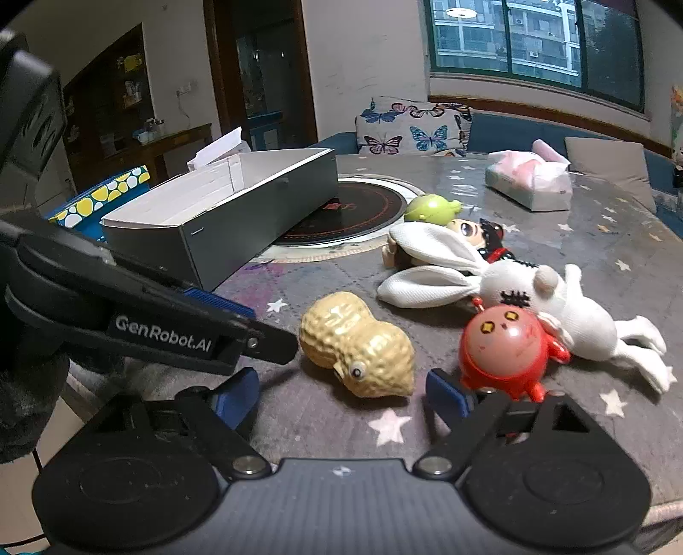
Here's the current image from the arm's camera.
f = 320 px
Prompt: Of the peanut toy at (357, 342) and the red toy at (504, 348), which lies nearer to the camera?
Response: The red toy.

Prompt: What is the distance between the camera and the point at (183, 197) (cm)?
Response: 41.9 centimetres.

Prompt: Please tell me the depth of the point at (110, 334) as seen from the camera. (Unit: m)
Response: 0.072 metres.

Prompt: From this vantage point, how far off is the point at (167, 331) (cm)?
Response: 8.7 centimetres.

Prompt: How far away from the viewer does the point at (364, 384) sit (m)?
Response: 0.153 metres.

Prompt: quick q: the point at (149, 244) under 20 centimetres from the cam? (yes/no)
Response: No.

